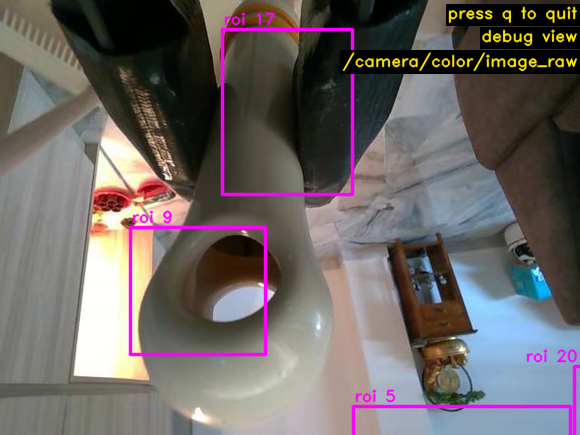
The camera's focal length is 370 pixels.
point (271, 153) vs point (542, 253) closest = Point (271, 153).
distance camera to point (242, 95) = 7.8 cm.
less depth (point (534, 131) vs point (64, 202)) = Point (534, 131).
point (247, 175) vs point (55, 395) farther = Point (55, 395).
